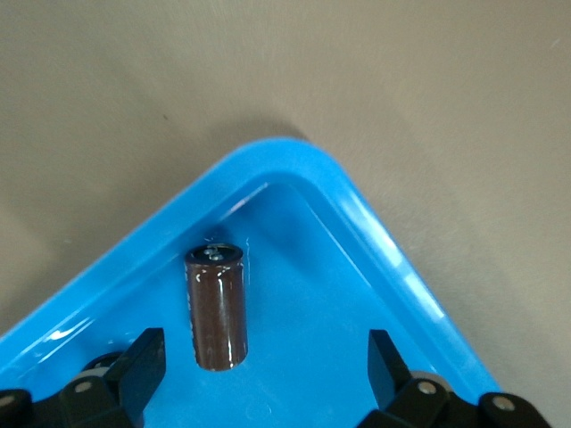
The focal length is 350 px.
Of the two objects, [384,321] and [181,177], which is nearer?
[181,177]

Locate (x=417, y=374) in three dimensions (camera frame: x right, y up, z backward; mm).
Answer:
(51, -61, -134)

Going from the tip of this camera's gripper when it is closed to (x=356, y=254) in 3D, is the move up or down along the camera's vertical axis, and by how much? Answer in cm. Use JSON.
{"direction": "up", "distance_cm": 4.2}

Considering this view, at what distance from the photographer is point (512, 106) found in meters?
0.175

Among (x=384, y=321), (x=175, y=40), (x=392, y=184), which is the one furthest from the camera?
(x=384, y=321)

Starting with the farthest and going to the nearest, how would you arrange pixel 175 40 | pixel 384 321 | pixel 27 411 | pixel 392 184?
pixel 384 321 → pixel 392 184 → pixel 175 40 → pixel 27 411

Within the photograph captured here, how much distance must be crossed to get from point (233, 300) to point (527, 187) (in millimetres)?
167

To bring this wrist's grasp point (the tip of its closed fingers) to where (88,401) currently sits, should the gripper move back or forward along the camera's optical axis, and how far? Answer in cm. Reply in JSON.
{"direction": "back", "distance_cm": 6.7}

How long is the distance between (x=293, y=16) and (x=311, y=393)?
0.216 meters

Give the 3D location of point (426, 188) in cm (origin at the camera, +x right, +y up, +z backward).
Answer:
(7.4, 1.6, -18.6)

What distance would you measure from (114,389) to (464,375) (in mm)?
171

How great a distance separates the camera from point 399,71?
170 mm

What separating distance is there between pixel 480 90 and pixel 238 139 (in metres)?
0.125

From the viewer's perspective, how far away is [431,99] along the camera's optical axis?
0.569 feet

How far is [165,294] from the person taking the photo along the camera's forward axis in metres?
0.197

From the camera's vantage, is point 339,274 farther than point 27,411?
Yes

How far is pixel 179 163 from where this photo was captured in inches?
7.12

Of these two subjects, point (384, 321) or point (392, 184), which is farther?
point (384, 321)

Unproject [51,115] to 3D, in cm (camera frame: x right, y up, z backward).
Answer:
(-12.0, 5.2, -17.4)

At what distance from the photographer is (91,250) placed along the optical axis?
19.3 centimetres

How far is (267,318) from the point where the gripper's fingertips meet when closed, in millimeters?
40

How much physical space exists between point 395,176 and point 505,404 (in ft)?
0.380

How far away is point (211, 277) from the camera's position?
0.496 ft

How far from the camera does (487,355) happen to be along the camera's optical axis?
0.216 metres

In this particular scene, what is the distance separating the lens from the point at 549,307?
207mm

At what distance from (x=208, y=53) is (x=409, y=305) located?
15.9 centimetres

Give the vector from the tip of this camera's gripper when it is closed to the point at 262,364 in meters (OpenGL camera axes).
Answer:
(-0.005, -0.028, -0.048)
